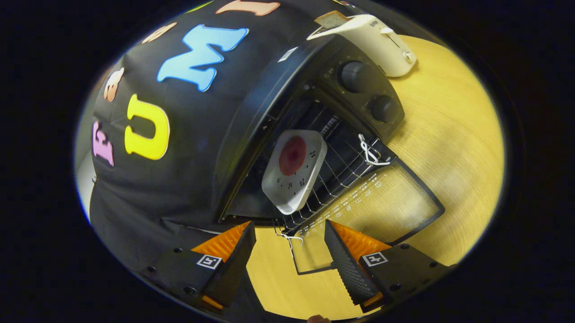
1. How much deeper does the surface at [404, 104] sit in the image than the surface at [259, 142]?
It's 1.3in farther away.
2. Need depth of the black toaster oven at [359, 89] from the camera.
About 4.2in.
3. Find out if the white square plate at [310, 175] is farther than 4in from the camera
yes
